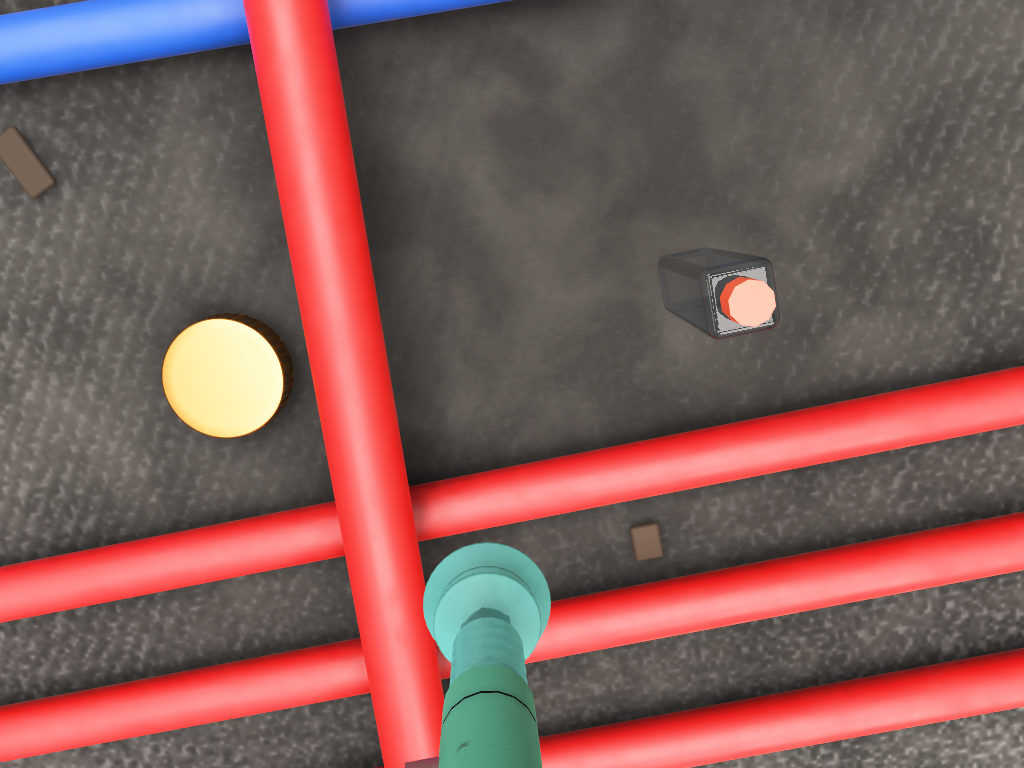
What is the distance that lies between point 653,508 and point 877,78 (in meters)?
0.217

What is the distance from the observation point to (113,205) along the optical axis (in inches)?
15.34

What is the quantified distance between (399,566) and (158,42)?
23.7cm

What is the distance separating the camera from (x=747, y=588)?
0.400 m

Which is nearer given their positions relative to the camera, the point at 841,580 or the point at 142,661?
the point at 841,580

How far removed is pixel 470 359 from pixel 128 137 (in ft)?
0.591

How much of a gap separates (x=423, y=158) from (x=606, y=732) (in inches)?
11.25

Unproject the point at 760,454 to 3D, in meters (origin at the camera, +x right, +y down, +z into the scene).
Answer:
(0.110, 0.031, 0.386)

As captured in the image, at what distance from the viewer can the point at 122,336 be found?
401mm

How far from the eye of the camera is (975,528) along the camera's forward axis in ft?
1.318

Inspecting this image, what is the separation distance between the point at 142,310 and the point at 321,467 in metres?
0.109

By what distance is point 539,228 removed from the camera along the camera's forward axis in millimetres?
392

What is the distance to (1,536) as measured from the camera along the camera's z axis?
420mm

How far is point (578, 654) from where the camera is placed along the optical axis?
432mm

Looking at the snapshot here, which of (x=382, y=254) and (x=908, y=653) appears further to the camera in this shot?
(x=908, y=653)

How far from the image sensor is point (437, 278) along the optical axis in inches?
15.59

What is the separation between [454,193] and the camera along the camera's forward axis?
0.389 metres

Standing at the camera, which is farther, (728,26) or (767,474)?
(767,474)

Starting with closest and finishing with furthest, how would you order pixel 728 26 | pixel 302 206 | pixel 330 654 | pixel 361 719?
pixel 302 206, pixel 728 26, pixel 330 654, pixel 361 719

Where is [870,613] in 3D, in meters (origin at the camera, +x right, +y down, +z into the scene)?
(0.177, 0.113, 0.428)

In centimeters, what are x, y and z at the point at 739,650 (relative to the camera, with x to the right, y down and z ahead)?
(11.3, 13.2, 43.1)

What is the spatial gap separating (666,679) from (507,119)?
0.281 metres

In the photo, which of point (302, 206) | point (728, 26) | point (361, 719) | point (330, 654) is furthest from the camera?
point (361, 719)
